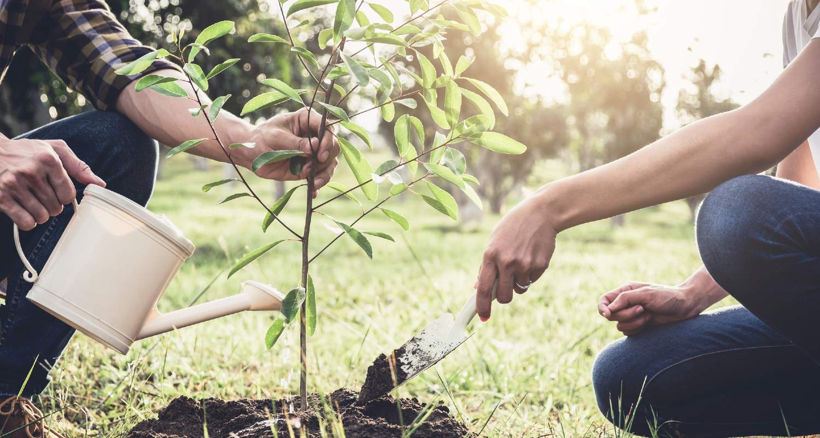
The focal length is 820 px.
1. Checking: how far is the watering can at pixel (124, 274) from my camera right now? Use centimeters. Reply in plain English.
The watering can at pixel (124, 274) has a depth from the camera of 95.2 centimeters.
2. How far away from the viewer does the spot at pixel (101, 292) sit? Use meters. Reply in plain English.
The range from the camera to the spot at pixel (101, 292) is 0.945 meters.
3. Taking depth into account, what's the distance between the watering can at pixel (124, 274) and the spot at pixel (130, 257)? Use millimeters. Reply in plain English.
Straight-line distance, the watering can at pixel (124, 274) to the spot at pixel (130, 257): 22 millimeters.
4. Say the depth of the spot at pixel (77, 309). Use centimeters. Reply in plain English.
The distance between the lens and the spot at pixel (77, 309) is 94.2 centimeters.
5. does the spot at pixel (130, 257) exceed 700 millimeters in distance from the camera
yes
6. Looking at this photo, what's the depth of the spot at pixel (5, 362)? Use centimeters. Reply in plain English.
Along the camera's viewing axis, the spot at pixel (5, 362) is 106.6 centimeters out.
